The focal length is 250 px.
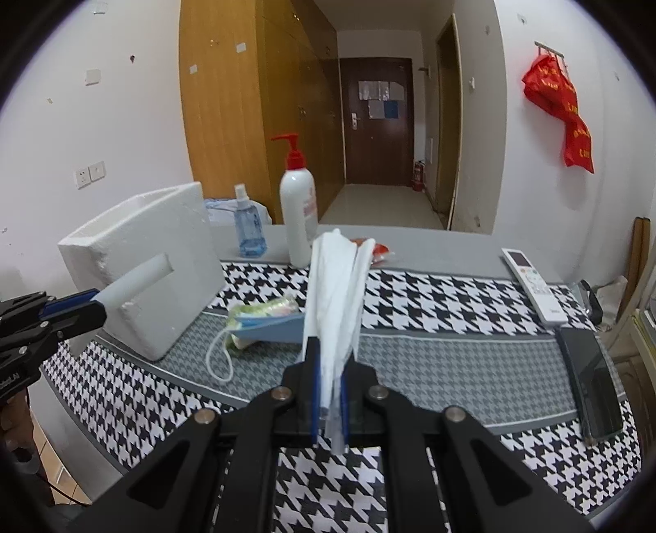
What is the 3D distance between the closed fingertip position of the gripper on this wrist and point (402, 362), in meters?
0.135

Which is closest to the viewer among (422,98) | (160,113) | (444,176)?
(160,113)

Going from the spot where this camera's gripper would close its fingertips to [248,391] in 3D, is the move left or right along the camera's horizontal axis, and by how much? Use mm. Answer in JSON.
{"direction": "left", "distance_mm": 78}

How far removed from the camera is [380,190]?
3355 millimetres

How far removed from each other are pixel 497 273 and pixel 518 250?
13.3 centimetres

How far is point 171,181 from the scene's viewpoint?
1263 mm

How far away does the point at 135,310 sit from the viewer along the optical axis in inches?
8.07

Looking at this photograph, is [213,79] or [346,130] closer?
[213,79]

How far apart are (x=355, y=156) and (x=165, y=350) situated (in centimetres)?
379.0

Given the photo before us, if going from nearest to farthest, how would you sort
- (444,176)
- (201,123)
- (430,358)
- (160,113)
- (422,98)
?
(430,358), (160,113), (201,123), (444,176), (422,98)

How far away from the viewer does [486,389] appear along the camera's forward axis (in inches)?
7.54

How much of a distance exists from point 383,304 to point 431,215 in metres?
2.566

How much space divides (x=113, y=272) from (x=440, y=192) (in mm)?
2877

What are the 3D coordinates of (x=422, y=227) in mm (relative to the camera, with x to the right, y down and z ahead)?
(912, -501, 2277)

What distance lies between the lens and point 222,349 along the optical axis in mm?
260

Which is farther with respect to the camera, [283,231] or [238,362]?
[283,231]

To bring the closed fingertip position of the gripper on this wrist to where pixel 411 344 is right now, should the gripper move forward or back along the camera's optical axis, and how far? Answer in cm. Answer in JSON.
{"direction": "forward", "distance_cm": 12.1}

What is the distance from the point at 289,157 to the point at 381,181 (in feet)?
11.920

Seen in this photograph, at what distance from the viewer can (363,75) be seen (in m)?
2.691

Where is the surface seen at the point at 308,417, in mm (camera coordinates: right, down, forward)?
(-6, 44, 71)

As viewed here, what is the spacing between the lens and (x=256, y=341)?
0.259m

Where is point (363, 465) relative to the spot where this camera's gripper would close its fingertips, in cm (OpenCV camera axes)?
(2.6, 10.6, 2.4)

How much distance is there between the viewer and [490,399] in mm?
181

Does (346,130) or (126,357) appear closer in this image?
(126,357)

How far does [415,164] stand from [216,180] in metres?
2.895

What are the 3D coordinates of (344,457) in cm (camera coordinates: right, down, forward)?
(1.3, 13.9, 16.0)

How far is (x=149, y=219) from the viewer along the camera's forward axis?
0.692 feet
